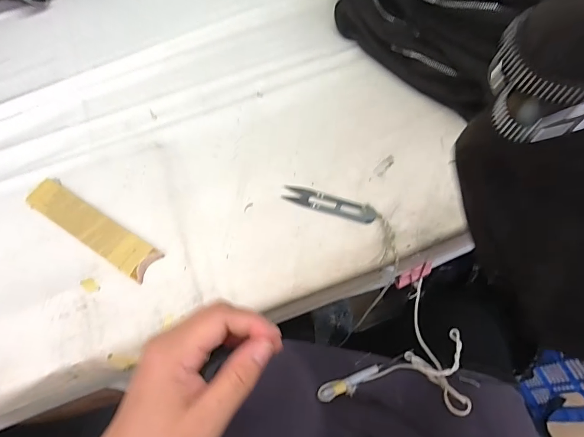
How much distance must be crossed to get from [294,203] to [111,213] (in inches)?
7.71

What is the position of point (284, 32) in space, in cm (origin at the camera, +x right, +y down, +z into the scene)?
(-1.2, -28.3, 55.7)

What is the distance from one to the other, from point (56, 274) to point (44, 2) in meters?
0.52

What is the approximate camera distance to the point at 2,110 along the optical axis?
0.49m

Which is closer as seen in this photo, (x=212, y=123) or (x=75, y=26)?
(x=212, y=123)

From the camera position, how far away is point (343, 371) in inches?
18.96

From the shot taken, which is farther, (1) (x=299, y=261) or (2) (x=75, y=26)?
(2) (x=75, y=26)

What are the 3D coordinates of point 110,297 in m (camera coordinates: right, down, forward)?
(-0.172, 0.075, 0.346)

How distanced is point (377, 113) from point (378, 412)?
373 millimetres

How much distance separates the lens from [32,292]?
1.136 ft

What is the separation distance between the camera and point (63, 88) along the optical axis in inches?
19.80

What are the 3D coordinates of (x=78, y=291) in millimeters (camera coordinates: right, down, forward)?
(-203, 70, 349)

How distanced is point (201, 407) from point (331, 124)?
0.35 metres

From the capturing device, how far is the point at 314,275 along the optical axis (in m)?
0.36

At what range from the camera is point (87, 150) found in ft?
1.48

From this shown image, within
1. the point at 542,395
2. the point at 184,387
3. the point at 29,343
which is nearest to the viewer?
the point at 184,387

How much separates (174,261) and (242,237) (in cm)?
7.2

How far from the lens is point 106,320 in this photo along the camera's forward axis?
13.14 inches

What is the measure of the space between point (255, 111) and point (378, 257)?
23.9 centimetres

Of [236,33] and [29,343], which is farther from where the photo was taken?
[236,33]

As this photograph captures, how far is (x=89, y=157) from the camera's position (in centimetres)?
44.3

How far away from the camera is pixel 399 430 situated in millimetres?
428

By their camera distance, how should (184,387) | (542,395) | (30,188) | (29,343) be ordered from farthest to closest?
(542,395)
(30,188)
(29,343)
(184,387)
